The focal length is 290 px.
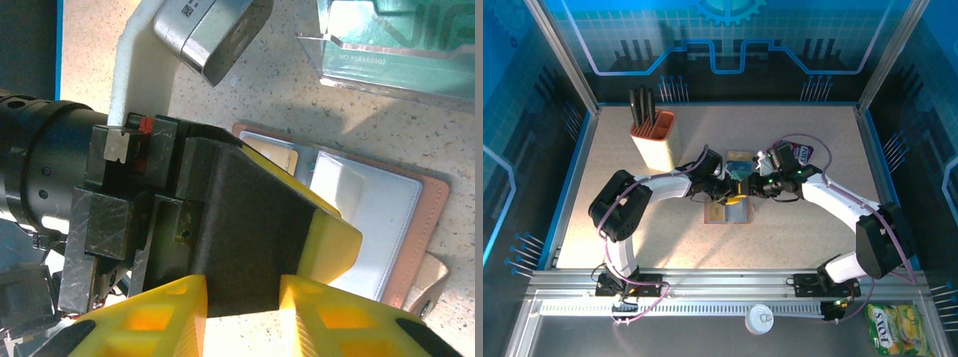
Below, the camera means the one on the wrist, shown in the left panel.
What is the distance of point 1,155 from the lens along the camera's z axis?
108mm

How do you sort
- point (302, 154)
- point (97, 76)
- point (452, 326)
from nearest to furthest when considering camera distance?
point (452, 326), point (302, 154), point (97, 76)

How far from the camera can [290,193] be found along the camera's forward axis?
9.0 centimetres

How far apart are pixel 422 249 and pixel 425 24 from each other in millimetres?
112

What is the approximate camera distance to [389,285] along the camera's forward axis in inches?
6.58

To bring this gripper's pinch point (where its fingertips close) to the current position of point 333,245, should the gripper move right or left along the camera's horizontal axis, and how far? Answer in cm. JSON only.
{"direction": "right", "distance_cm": 3.0}

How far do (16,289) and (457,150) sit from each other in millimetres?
471

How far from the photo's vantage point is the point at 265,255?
93 mm

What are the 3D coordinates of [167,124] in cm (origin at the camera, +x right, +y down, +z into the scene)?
(-2.3, -1.9, 9.6)

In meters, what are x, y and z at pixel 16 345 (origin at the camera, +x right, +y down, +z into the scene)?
(-0.272, 0.201, 0.354)

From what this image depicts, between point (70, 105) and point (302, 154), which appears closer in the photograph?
point (70, 105)

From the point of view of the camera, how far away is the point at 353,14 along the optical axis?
14.7 centimetres

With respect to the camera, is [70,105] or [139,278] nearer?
[139,278]

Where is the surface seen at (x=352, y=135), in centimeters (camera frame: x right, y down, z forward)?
(7.3, -3.0, 18.5)

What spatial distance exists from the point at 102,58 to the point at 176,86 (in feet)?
0.65

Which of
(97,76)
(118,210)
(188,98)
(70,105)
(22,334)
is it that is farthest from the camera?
(97,76)

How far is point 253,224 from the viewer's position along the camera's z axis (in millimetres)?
93

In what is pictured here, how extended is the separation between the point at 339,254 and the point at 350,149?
102 mm

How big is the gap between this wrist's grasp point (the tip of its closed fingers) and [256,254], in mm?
12

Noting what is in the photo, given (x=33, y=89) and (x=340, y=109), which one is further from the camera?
(x=33, y=89)

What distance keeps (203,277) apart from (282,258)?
26 millimetres

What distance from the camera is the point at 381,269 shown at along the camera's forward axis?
169 millimetres

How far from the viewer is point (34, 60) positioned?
561 mm

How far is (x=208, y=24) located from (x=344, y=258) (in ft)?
0.32

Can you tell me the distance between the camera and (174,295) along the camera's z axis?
0.08 m

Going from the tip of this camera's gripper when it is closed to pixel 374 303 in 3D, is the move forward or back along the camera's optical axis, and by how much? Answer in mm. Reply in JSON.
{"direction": "back", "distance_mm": 24}

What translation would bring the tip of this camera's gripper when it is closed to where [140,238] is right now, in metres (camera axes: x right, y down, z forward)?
(-0.034, -0.016, 0.003)
